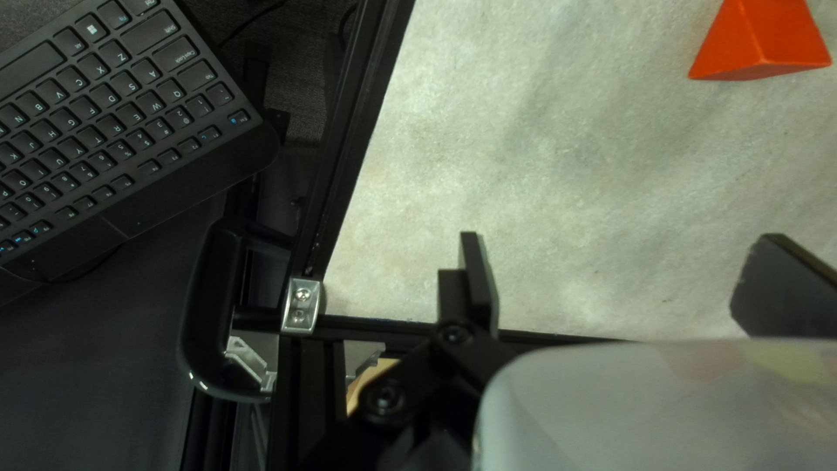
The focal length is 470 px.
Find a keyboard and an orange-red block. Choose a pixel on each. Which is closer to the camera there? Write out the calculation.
Keyboard: at (123, 100), depth ≈ 35.0 cm
Orange-red block: at (763, 43), depth ≈ 20.3 cm
Compare the depths: 20.3 < 35.0
Closer to the camera: orange-red block
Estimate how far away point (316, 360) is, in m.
0.280
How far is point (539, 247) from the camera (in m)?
0.306
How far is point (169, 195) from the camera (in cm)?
41.7
